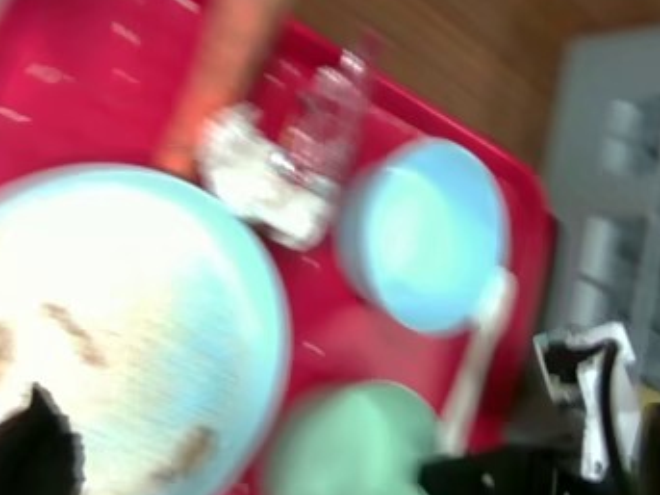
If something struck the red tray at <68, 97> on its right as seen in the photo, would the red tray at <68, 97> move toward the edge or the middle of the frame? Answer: the edge
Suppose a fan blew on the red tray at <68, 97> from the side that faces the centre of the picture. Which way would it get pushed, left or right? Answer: left
